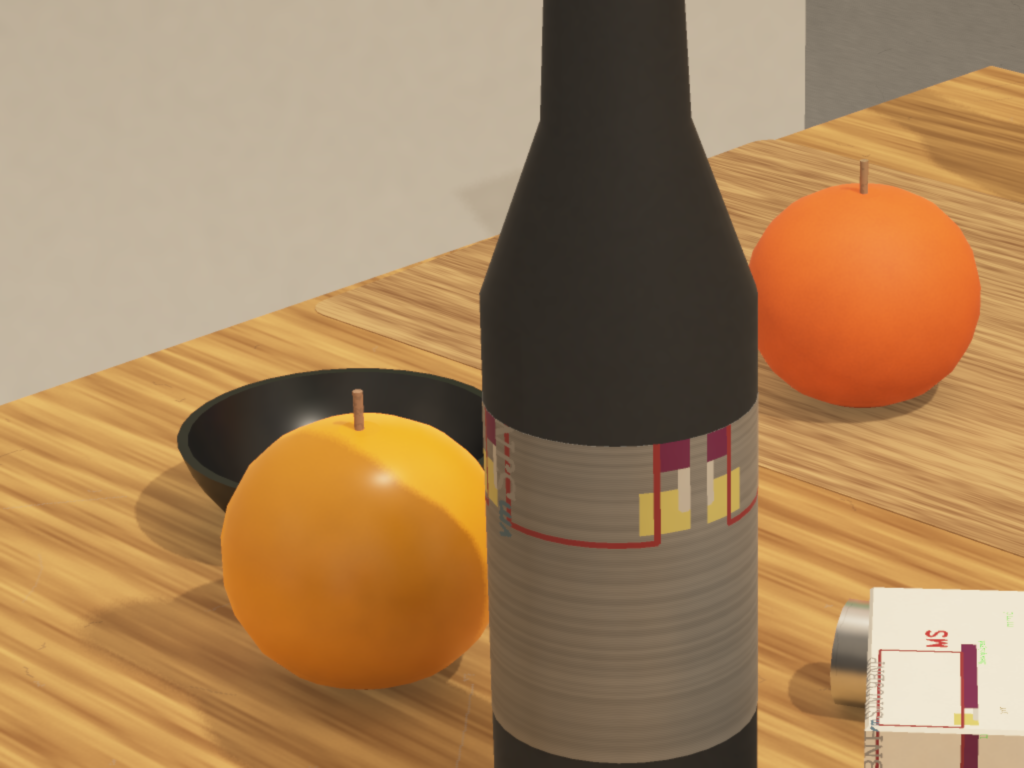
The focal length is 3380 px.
What's the depth of the spot at (934,173) in this frame? Give it in meters. -> 1.22 m
What's the depth to the spot at (180,585)? Give it in meters. -> 0.92 m
The spot at (21,378) or the spot at (480,581): which one is farther away from the camera? -> the spot at (21,378)
Is the spot at (407,72) further back in the scene than the spot at (211,535)? -> yes
Report the point-to-point distance between the spot at (21,378) and the spot at (407,72). Give it in meters. -> 1.02 m
What is the depth value of the spot at (47,355)? Give it in meters. -> 3.25 m
Can you measure the spot at (211,535) to the spot at (47,355)? Give it in meters. -> 2.33 m
